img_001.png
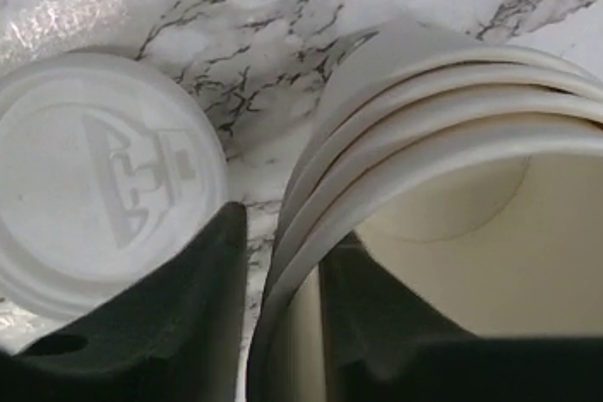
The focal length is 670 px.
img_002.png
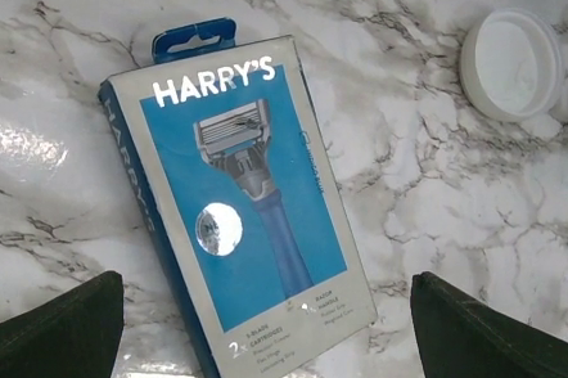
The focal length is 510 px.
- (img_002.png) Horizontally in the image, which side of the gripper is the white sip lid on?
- right
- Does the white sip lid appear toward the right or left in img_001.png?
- left
